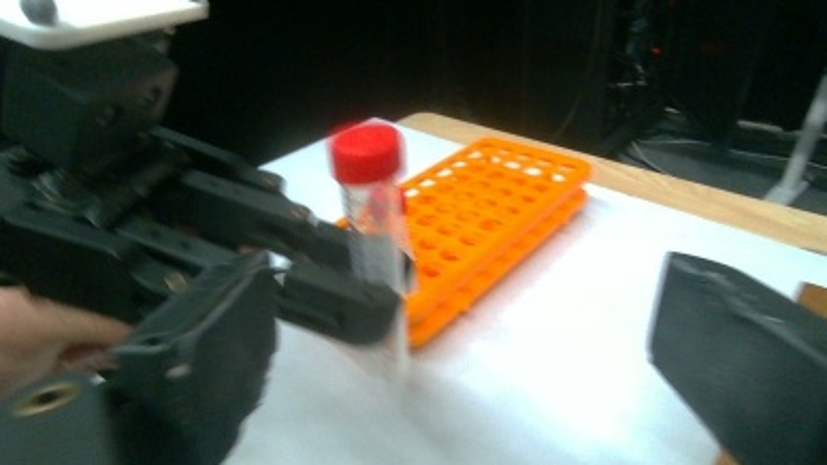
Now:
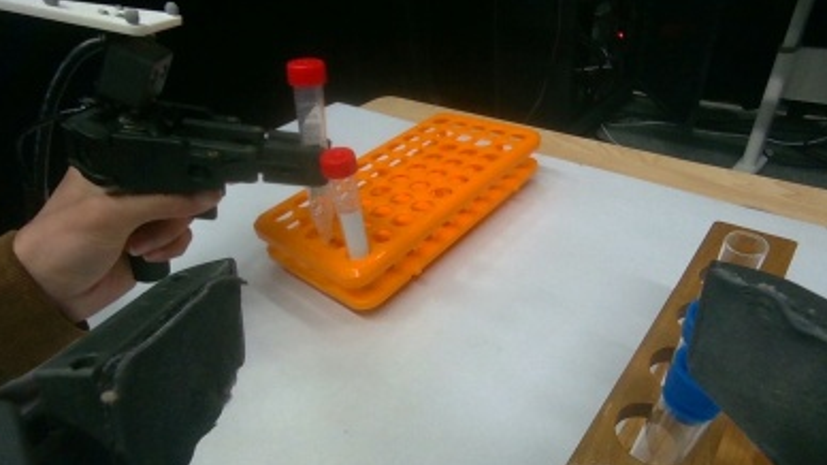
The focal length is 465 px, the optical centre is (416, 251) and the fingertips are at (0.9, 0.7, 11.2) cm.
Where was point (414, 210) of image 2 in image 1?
[464, 243]
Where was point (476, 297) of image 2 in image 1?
[525, 334]
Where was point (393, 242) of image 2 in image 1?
[443, 277]
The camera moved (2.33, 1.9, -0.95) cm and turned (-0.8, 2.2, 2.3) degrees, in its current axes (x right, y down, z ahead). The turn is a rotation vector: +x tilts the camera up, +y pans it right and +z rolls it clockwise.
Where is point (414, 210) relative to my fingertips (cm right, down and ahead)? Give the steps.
Same point in image 1: (464, 243)
Lens distortion: small
Corrected for the turn = (464, 243) rotated by (0.8, -2.2, -2.3) degrees = (446, 235)
Shift in x = 446 - 414 = 32 px
Pixels from centre = 446 - 416 = 30 px
Depth = (focal length · move right - pixels from centre · move ahead) / shift = (465 · 2.33 - 30 · (-0.95)) / 32 = (1083.45 - (-28.5)) / 32 = 1111.95 / 32 = 34.7 cm
Right of the camera = (x - centre x) · depth / focal length = (414 - 416) · 34.7 / 465 = -0.1 cm
Down from the camera = (y - centre y) · depth / focal length = (210 - 251) · 34.7 / 465 = -3.1 cm
From the fingertips = (right, down, depth) - fingertips = (-0.1, -3.1, 34.7) - (0.9, 0.7, 11.2) = (-1.0, -3.8, 23.5) cm
Would closing now pinch that exact spot? no
